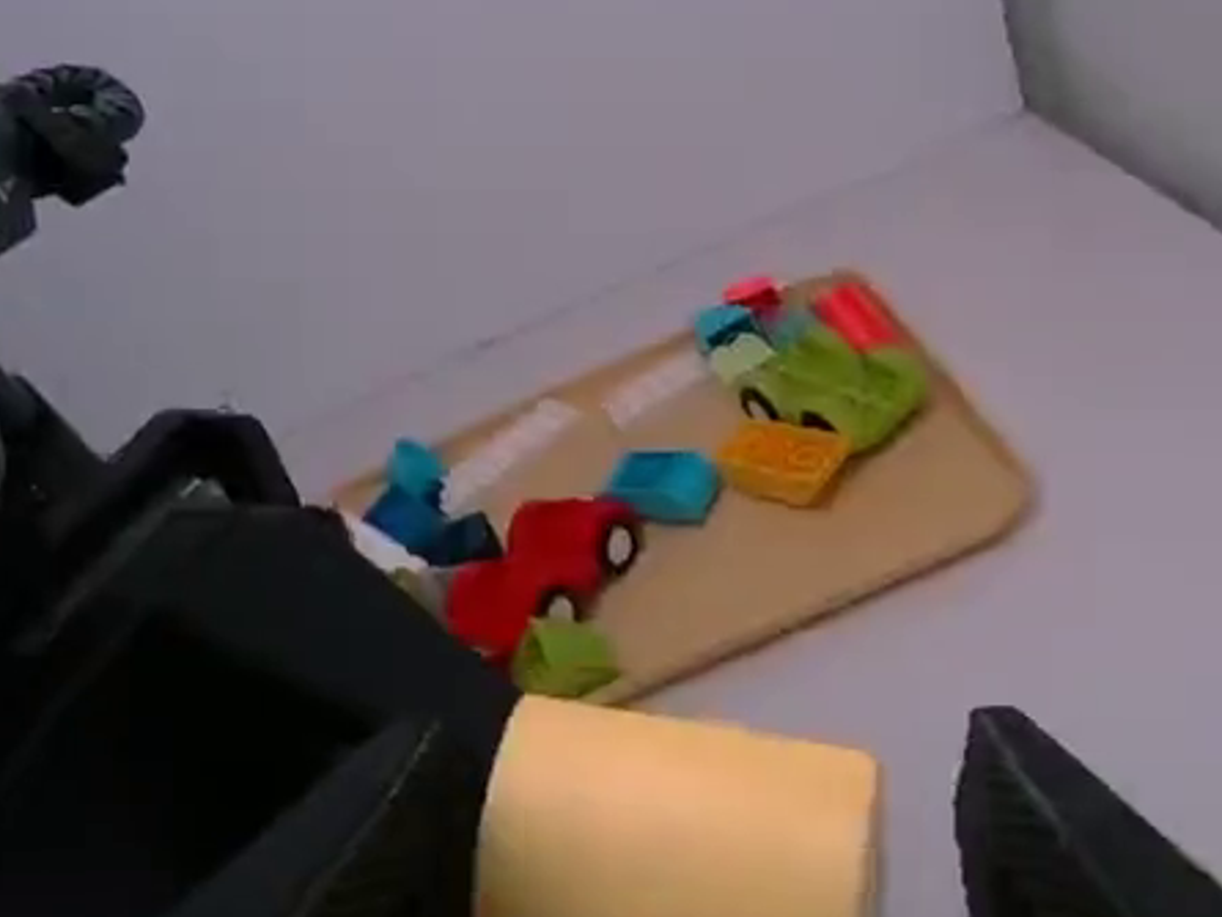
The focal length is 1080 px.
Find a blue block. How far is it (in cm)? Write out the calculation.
Position in the image: (665, 487)
Endpoints: (605, 487), (720, 487)
Size in the image = 720 - 605 = 115 px
True size ≈ 5.9 cm
Distance = focal length · true size / size in the image = 1080 · 5.9 / 115 = 55.4 cm
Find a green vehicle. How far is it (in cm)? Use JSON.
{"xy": [833, 382], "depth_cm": 54.4}
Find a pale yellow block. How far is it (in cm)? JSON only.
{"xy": [676, 877], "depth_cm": 8.1}
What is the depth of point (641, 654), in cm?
47.1
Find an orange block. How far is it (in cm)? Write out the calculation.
Position in the image: (781, 462)
Endpoints: (778, 501), (791, 426)
Size in the image = √((791 - 778)² + (501 - 426)²) = 76 px
True size ≈ 3.8 cm
Distance = focal length · true size / size in the image = 1080 · 3.8 / 76 = 54.0 cm
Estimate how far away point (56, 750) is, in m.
0.10
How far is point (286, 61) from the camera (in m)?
0.69
